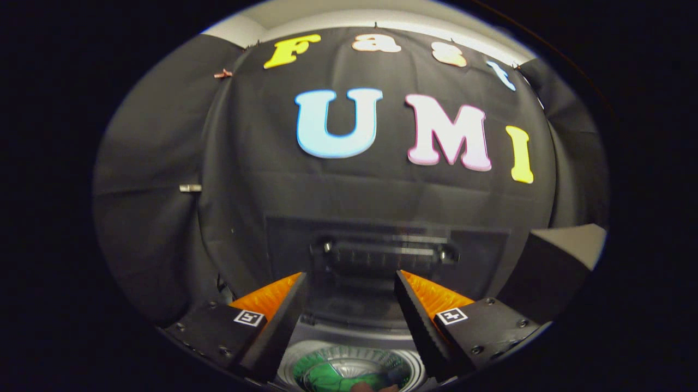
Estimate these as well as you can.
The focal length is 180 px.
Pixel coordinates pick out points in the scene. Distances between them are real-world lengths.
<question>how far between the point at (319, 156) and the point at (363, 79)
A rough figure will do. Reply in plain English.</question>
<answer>The distance separating the point at (319, 156) and the point at (363, 79) is roughly 405 mm.</answer>
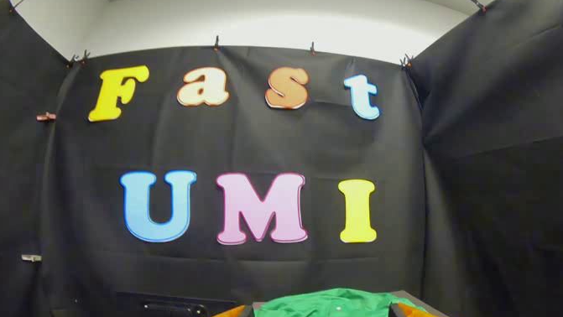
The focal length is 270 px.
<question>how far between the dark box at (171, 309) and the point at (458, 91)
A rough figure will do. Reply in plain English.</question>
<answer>The distance separating the dark box at (171, 309) and the point at (458, 91) is roughly 1283 mm.</answer>
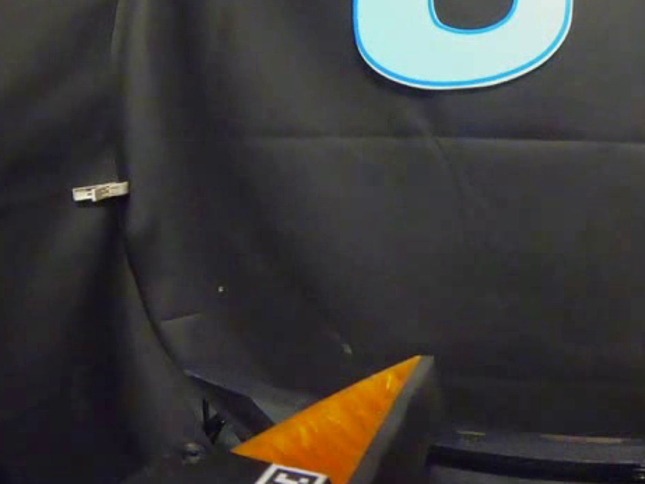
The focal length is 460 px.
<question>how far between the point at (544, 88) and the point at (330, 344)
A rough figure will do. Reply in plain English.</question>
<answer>The distance separating the point at (544, 88) and the point at (330, 344) is roughly 543 mm.</answer>
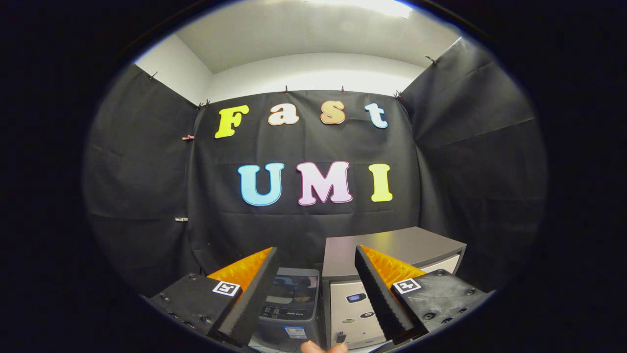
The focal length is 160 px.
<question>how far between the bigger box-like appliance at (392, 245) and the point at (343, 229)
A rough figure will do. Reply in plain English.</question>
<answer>The distance separating the bigger box-like appliance at (392, 245) and the point at (343, 229) is roughly 574 mm.</answer>
